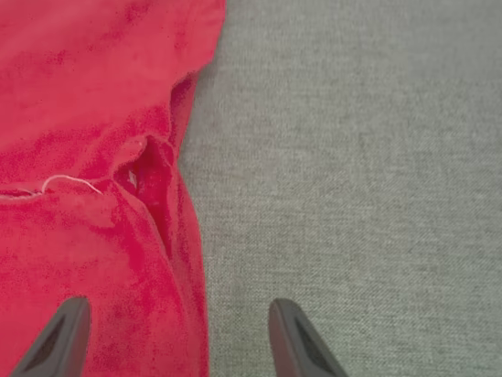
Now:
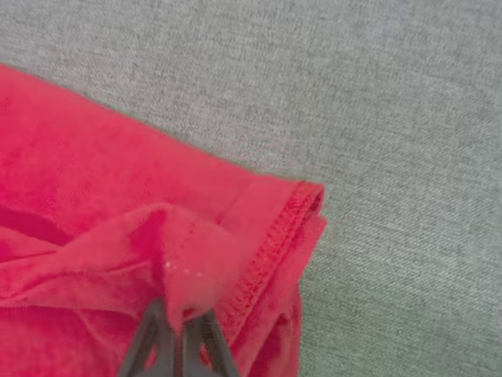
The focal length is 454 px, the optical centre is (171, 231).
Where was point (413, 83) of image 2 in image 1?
[271, 156]
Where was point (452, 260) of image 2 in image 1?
[344, 287]
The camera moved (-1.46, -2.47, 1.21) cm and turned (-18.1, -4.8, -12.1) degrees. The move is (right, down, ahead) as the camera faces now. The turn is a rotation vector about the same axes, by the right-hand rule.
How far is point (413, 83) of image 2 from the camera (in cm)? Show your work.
Match in image 1: (271, 156)
Lens distortion: small
Without the rotation = (271, 156) rotated by (18.1, 4.8, 12.1) degrees = (356, 23)
Parallax in y = 23 - 83 = -60 px
Pixels from centre = 23 - 231 = -208 px
Depth = (focal length × move down - pixels from centre × move ahead) / parallax = (454 × (-2.47) - (-208) × 1.21) / (-60) = (-1121.38 - (-251.68)) / (-60) = -869.7 / (-60) = 14.5 cm
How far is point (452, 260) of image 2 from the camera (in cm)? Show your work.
Match in image 1: (344, 287)
Lens distortion: small
Without the rotation = (344, 287) rotated by (18.1, 4.8, 12.1) degrees = (388, 183)
Parallax in y = 183 - 260 = -77 px
Pixels from centre = 183 - 231 = -48 px
Depth = (focal length × move down - pixels from centre × move ahead) / parallax = (454 × (-2.47) - (-48) × 1.21) / (-77) = (-1121.38 - (-58.08)) / (-77) = -1063.3 / (-77) = 13.8 cm
